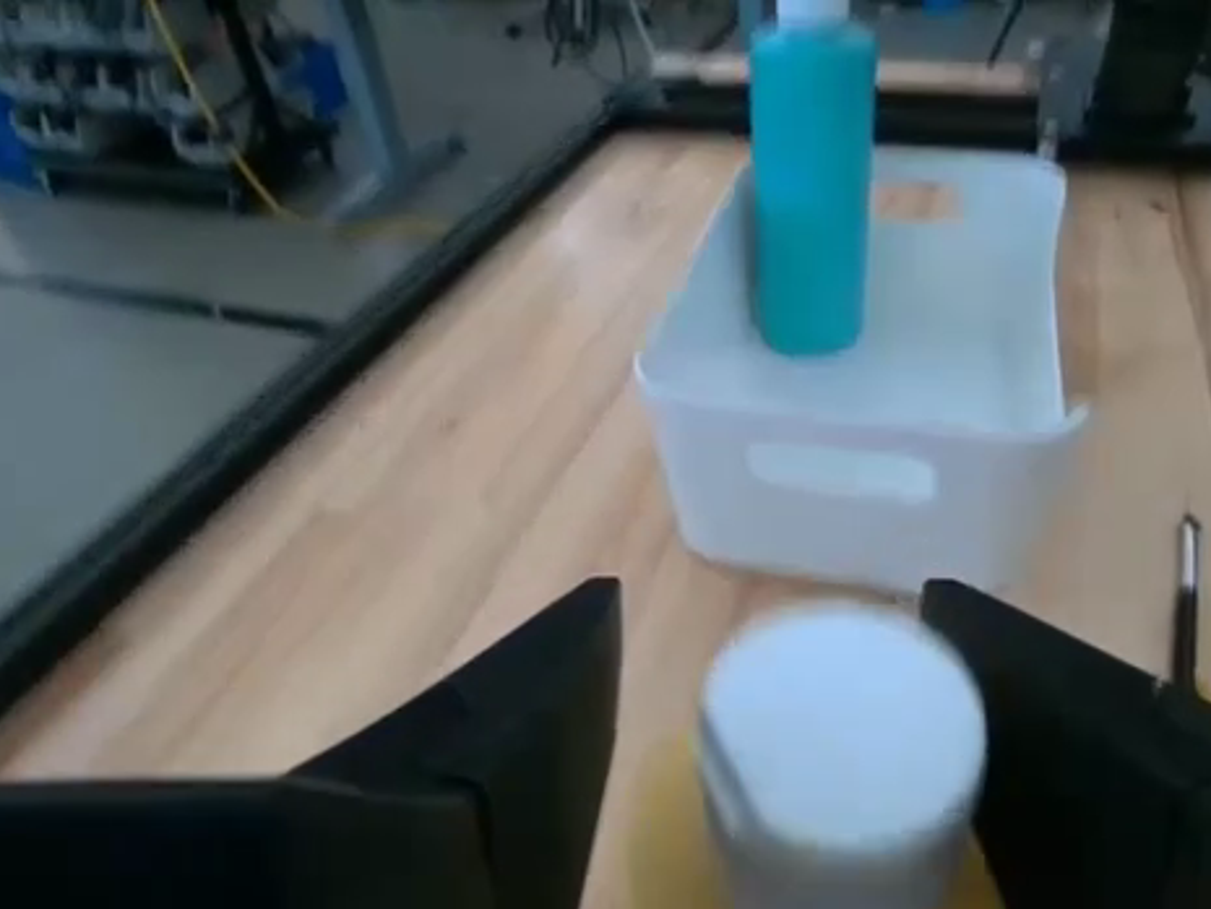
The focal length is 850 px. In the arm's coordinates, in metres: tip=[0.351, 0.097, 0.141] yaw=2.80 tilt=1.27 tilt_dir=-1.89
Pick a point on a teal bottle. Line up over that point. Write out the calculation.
Teal bottle: at (816, 48)
Going straight down, the gripper lands: below the picture
Gap right in the picture ≈ 0.033 m
Gap up in the picture ≈ 0.265 m
Picture right, in the arm's axes = (cos(yaw), sin(yaw)) = (cos(2.80), sin(2.80)) = (-0.942, 0.335)
Picture up, in the arm's axes = (-sin(yaw), cos(yaw)) = (-0.335, -0.942)
Move = gap right · picture right + gap up · picture up = 0.033 · (-0.942, 0.335) + 0.265 · (-0.335, -0.942) = (-0.120, -0.239) m
Target = tip + move = (0.351, 0.097) + (-0.120, -0.239) = (0.231, -0.142) m
Length of the move = √((-0.120)² + (-0.239)²) = 0.267 m
Lined up already (within 0.02 m)? 0.267 ≥ 0.02, so no
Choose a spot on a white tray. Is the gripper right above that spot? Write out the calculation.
White tray: at (868, 464)
Going straight down, the gripper lands: below the picture
Gap right in the picture ≈ 0.034 m
Gap up in the picture ≈ 0.127 m
Picture right, in the arm's axes = (cos(yaw), sin(yaw)) = (cos(2.80), sin(2.80)) = (-0.942, 0.335)
Picture up, in the arm's axes = (-sin(yaw), cos(yaw)) = (-0.335, -0.942)
Move = gap right · picture right + gap up · picture up = 0.034 · (-0.942, 0.335) + 0.127 · (-0.335, -0.942) = (-0.075, -0.108) m
Target = tip + move = (0.351, 0.097) + (-0.075, -0.108) = (0.276, -0.011) m
Length of the move = √((-0.075)² + (-0.108)²) = 0.131 m
Lined up (within 0.02 m)? 0.131 ≥ 0.02, so no
